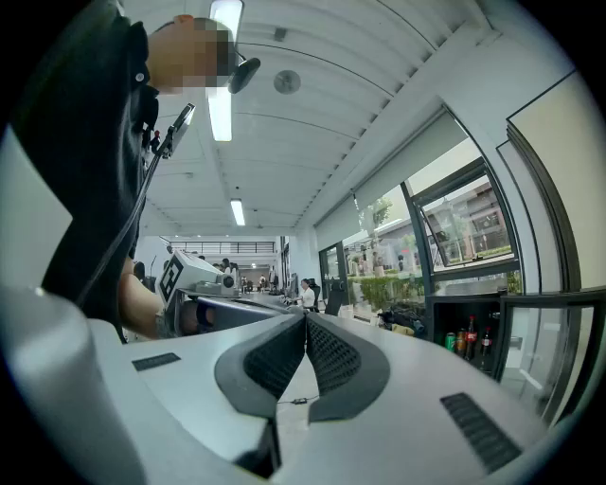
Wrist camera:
How far back from the lens is the spot at pixel [398, 301]? Round it. Tell me briefly.
Answer: Around 1.6 m.
How far back from the lens is the spot at pixel [363, 238]? Round it. Tell me briefly.
Answer: Around 2.2 m.
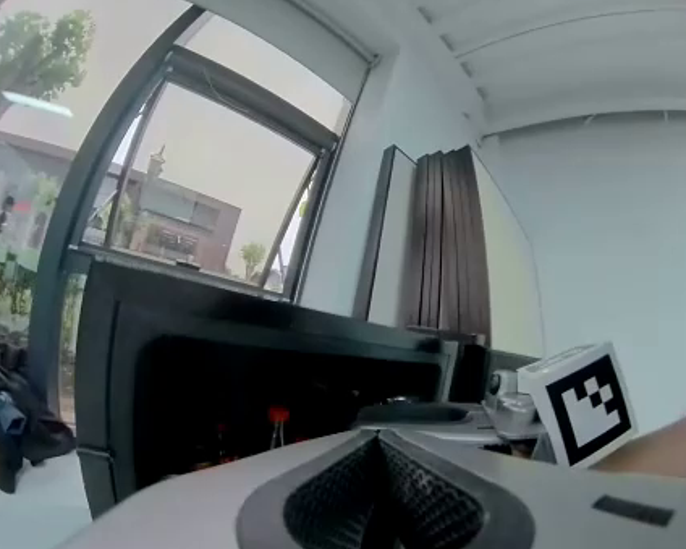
How far back from the lens is the spot at pixel [316, 268]? Round it. Tell me briefly.
Answer: Around 1.0 m.
How far back from the lens is the spot at pixel [520, 279]? Round it. Tell me briefly.
Answer: Around 0.9 m.
